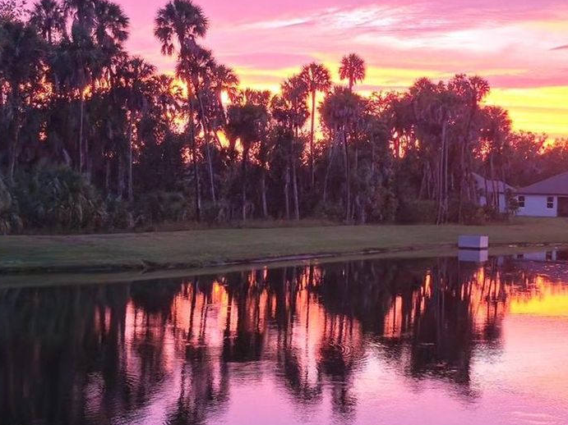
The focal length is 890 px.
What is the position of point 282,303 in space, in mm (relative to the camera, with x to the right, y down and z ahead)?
(-45, 2315, 22550)

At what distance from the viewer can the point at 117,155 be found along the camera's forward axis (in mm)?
58120

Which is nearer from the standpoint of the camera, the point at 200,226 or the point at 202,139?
the point at 200,226

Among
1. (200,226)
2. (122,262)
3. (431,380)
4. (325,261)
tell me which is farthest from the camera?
(200,226)

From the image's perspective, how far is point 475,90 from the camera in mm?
72172

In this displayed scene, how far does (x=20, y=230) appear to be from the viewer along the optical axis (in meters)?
37.8

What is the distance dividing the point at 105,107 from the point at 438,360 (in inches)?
1735

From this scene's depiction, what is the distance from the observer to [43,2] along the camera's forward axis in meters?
60.2

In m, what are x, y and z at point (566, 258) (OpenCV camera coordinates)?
(13.36, 2.19, 42.92)

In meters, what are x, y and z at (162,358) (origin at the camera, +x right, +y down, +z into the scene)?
(-2.01, 2.41, 14.65)

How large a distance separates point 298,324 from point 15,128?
37145 mm

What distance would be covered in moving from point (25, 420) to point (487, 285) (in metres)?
20.6

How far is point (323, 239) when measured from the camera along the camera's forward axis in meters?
46.1

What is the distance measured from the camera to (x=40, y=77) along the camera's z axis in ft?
184

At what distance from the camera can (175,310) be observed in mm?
20867

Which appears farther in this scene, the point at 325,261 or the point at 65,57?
the point at 65,57

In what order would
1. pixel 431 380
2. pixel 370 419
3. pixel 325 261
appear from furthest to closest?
1. pixel 325 261
2. pixel 431 380
3. pixel 370 419

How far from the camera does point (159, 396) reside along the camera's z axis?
11.8 m

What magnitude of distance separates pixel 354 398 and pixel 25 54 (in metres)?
43.6

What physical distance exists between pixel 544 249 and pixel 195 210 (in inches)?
797

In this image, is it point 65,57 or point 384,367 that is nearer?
point 384,367

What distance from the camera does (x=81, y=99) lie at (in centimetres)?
5166

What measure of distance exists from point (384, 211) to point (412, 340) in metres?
51.3
